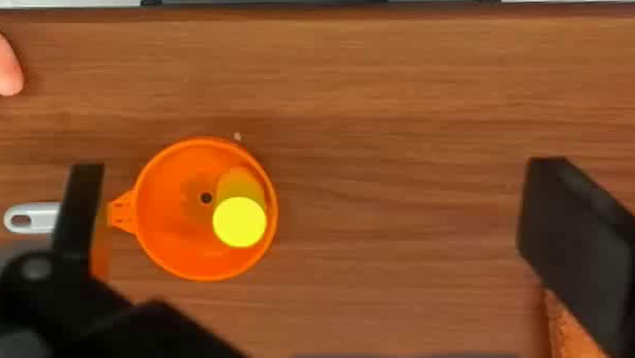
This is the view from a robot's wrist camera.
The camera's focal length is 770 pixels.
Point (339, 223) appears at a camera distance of 51.2 cm.
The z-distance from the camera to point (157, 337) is 9.2 cm.
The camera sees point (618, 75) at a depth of 49.6 cm.
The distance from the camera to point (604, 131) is 50.6 cm.
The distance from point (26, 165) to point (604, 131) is 36.4 cm.
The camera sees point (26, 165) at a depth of 48.5 cm.
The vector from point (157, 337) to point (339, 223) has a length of 42.1 cm.
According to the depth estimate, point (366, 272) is 52.6 cm from the camera.
